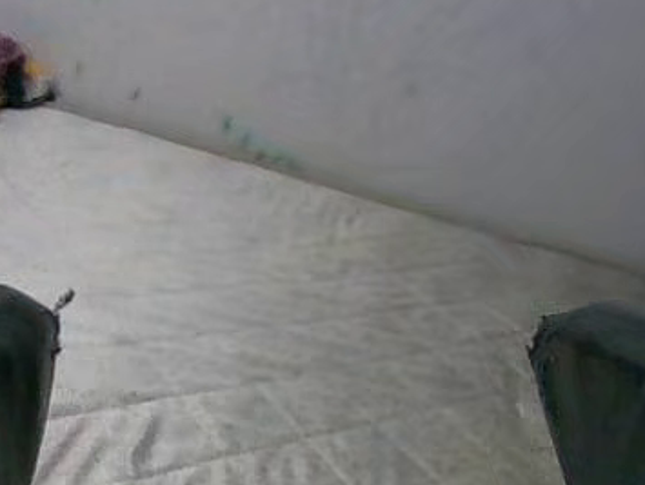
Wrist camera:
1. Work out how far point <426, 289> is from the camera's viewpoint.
It's roughly 107.5 centimeters from the lens.
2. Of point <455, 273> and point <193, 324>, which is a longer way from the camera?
point <455, 273>
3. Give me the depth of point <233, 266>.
Somewhere near 99.0 centimeters.
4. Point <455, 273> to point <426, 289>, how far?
About 9.5 centimeters apart.
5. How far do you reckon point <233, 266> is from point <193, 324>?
I'd say 16.4 centimeters.
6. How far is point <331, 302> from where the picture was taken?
The camera is 97.3 centimeters from point <331, 302>.
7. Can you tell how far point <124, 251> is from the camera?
Somewhere near 94.9 centimeters.
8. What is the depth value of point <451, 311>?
Maybe 103.3 centimeters.
